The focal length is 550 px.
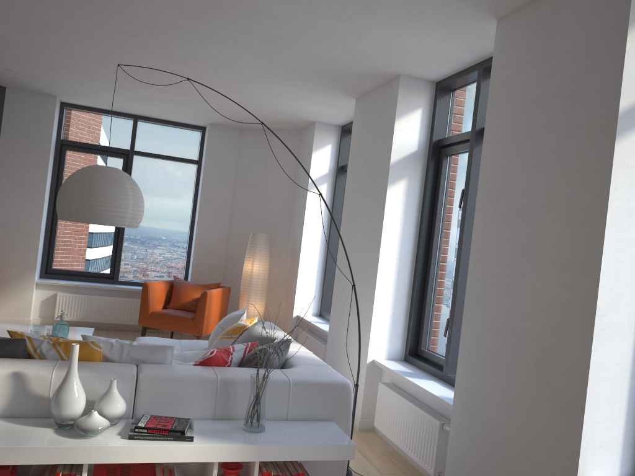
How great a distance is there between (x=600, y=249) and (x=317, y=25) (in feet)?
7.80

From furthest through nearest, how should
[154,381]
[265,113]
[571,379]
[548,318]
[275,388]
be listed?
1. [265,113]
2. [275,388]
3. [154,381]
4. [548,318]
5. [571,379]

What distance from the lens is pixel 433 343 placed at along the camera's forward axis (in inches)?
178

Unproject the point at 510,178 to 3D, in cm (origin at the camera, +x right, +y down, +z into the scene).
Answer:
(108, -33, 307)

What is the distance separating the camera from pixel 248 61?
4730 millimetres

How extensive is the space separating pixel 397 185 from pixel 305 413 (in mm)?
2198

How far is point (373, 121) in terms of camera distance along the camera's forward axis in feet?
16.6

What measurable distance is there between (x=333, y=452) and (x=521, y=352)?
109cm

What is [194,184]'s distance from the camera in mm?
8128

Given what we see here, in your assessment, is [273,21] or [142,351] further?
[273,21]

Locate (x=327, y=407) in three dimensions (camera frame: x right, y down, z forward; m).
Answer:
(0.06, 0.98, 3.19)

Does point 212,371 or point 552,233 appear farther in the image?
point 212,371

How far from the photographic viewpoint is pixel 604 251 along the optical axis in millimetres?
2413

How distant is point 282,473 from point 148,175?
5973mm

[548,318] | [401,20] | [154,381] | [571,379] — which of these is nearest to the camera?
[571,379]

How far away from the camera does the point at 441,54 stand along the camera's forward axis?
4.05 m

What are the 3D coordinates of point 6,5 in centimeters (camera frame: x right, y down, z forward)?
(-231, -173, 408)

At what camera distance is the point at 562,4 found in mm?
2831

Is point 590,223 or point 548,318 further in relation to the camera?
point 548,318

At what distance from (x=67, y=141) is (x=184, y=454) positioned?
614cm

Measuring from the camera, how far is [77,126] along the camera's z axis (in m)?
7.62

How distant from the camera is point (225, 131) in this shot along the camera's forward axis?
779cm

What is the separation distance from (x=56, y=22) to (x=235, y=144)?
3.63 metres
